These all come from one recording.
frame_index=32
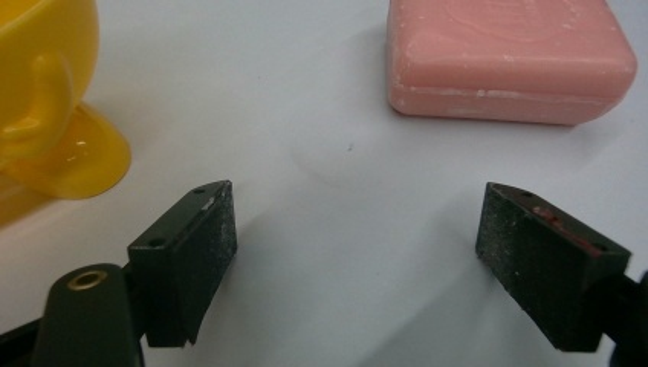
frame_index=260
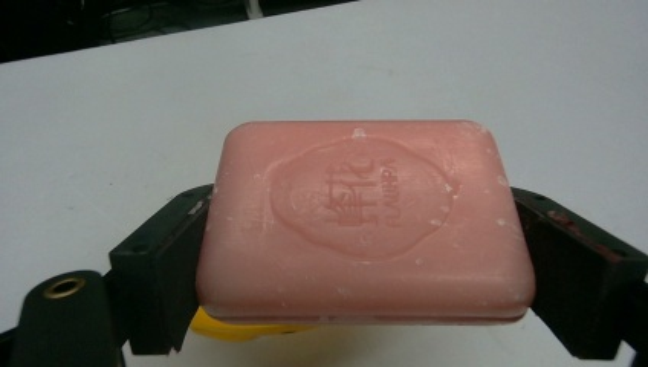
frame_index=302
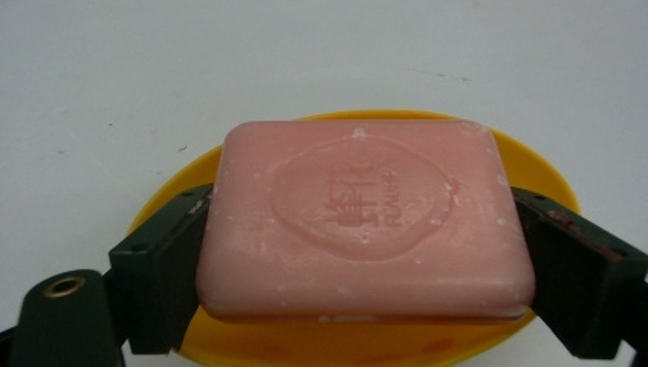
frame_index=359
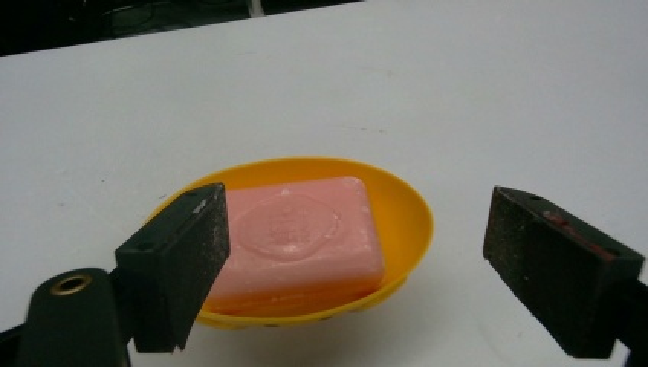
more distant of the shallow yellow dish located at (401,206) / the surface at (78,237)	the surface at (78,237)
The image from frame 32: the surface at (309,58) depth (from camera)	141 mm
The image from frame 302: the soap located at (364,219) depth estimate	74 mm
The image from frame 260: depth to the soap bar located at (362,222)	75 mm
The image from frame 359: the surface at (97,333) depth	50 mm
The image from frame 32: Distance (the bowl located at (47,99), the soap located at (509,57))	126 mm
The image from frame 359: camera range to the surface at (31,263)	190 mm
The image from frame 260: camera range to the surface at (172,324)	67 mm
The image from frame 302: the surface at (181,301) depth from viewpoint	70 mm
